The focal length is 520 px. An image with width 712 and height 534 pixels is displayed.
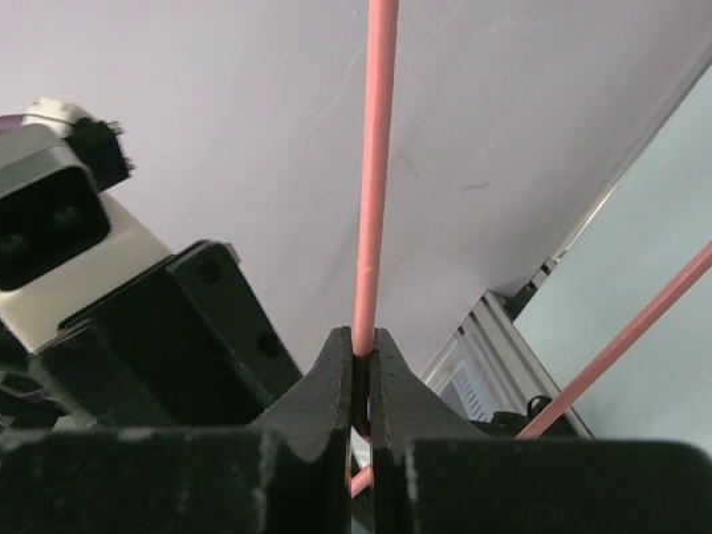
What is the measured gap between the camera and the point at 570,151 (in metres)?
0.65

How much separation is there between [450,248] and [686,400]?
1.121 feet

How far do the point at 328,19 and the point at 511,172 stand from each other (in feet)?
0.95

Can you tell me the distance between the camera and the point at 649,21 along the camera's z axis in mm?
587

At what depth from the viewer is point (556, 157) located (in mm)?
656

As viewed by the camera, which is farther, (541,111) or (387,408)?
(541,111)

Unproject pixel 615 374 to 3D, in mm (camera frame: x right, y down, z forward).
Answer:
(260, 108, 508)

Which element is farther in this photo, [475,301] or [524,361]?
[475,301]

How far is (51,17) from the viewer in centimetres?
50.4

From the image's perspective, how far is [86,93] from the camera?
0.54 meters

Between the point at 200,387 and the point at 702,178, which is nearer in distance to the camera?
the point at 200,387

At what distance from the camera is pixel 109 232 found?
179 mm

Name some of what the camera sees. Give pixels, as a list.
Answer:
- hanger (375,157)

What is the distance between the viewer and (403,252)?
0.70 meters

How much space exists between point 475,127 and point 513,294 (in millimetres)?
255

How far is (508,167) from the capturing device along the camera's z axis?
2.151 feet

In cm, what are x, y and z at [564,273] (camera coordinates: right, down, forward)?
(25.3, 0.8, 62.2)

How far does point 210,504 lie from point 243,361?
0.479 ft
